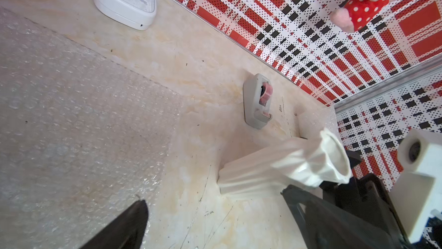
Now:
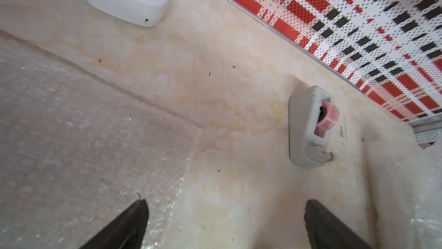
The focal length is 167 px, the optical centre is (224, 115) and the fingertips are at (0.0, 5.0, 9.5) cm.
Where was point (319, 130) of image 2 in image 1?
[261, 101]
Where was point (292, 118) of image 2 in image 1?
[245, 96]
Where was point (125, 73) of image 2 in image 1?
[129, 60]
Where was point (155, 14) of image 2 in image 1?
[147, 21]
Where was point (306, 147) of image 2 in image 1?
[254, 112]
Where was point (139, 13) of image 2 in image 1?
[136, 20]
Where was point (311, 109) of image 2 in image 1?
[256, 87]
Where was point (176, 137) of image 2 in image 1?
[168, 102]
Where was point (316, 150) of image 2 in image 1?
[259, 111]
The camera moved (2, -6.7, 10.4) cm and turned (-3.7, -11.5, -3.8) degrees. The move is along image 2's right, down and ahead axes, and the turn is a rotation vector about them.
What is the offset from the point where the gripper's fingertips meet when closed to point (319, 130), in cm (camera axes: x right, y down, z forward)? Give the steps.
In image 1: (261, 101)
Lens distortion: small
With the camera's turn undone = (261, 101) rotated by (3.7, 11.5, 3.8) degrees = (300, 93)
Shift in y = 93 - 130 = -37 px
Pixels from centre = 93 - 115 = -22 px
Depth = (focal length * move down - pixels from centre * move ahead) / shift = (167 * (-6.7) - (-22) * 10.4) / (-37) = (-1118.9 - (-228.8)) / (-37) = -890.1 / (-37) = 24.1 cm
Right of the camera = (x - centre x) * depth / focal length = (319 - 224) * 24.1 / 167 = 13.7 cm
Down from the camera = (y - centre y) * depth / focal length = (130 - 115) * 24.1 / 167 = 2.2 cm
From the fingertips = (right, down, depth) - fingertips = (13.7, 2.2, 24.1) - (0.0, 5.0, 9.5) = (13.7, -2.8, 14.6) cm
Between the fingers? no
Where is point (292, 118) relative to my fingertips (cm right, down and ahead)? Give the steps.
In image 1: (245, 96)
Lens distortion: small, but non-square pixels can throw off triangulation
Depth: about 28.0 cm
Right of the camera = (x - centre x) * depth / focal length = (292 - 224) * 28.0 / 167 = 11.4 cm
Down from the camera = (y - centre y) * depth / focal length = (118 - 115) * 28.0 / 167 = 0.5 cm
From the fingertips = (right, down, depth) - fingertips = (11.4, 0.5, 28.0) - (0.0, 5.0, 9.5) = (11.4, -4.5, 18.5) cm
Between the fingers? no
